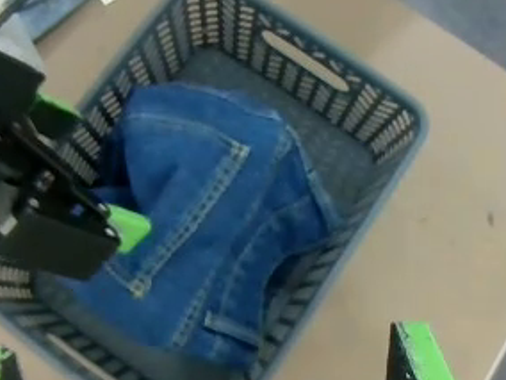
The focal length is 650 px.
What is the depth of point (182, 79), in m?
0.577
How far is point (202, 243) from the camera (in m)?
0.429
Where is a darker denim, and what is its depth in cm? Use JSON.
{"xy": [196, 157], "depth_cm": 42.5}
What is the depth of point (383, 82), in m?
0.471
